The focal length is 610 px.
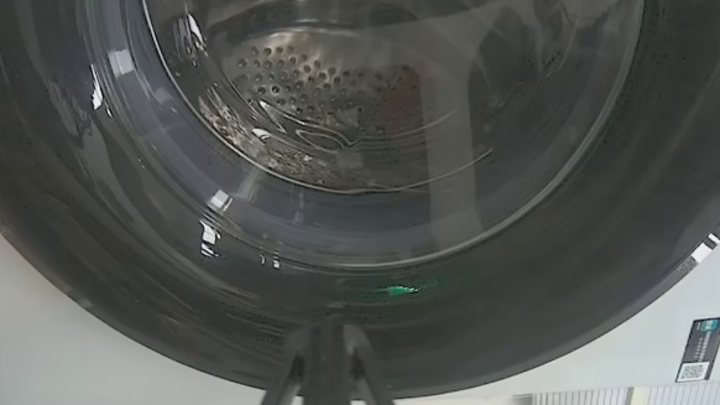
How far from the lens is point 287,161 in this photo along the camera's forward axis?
16.96 inches

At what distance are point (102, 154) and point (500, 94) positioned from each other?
25.0 cm

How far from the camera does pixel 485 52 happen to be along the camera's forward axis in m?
0.384

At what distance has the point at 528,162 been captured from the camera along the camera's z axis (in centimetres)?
39.8

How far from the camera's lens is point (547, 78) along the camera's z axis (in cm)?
37.9

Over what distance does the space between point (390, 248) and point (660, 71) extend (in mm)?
194

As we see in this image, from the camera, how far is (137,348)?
49.1cm

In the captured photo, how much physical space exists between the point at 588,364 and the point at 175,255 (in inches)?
13.29

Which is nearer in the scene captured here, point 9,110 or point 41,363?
point 9,110

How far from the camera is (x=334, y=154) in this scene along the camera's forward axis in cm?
42.9

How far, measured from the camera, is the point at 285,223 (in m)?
0.434

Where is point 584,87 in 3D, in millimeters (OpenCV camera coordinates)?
(133, -67, 375)

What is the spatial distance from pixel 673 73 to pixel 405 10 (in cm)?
15.7

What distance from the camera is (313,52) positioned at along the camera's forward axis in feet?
1.324

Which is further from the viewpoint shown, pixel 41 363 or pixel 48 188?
pixel 41 363

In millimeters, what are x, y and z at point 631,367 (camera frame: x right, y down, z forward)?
(222, 135, 488)

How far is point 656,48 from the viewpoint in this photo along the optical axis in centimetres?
35.4

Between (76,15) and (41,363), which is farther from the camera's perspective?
(41,363)

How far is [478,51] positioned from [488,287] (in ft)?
0.497

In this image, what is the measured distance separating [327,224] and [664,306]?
0.857ft

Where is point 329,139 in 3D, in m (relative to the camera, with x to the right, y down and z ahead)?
(-0.020, -0.042, 0.425)
